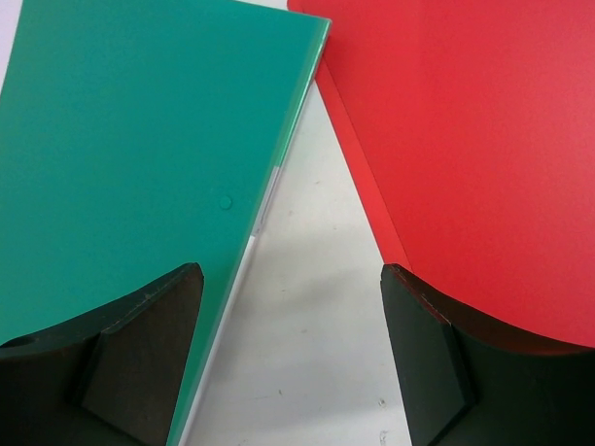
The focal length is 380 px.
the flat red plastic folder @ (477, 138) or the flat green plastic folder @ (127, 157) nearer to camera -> flat red plastic folder
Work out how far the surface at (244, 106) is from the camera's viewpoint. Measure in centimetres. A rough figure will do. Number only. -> 22
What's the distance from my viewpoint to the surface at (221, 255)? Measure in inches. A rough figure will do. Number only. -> 9
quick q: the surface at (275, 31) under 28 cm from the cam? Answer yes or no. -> yes
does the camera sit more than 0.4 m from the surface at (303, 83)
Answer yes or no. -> no
